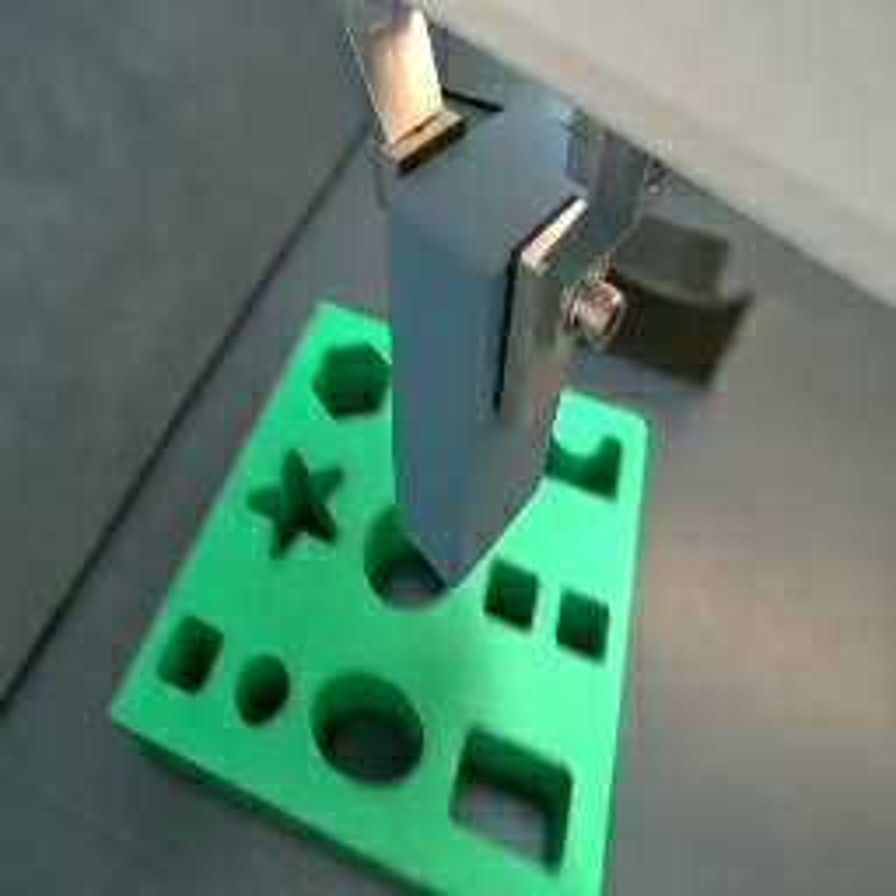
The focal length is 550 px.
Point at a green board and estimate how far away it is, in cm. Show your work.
Pixel: (299, 642)
Endpoints: (219, 501), (617, 699)
Size in the image = sqrt((617 - 219)^2 + (699 - 501)^2) = 445 px
Actual size ≈ 22.7 cm
Distance = focal length * actual size / size in the image = 550 * 22.7 / 445 = 28.1 cm
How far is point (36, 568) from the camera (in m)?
0.31
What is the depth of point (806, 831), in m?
0.29
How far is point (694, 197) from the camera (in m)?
0.55
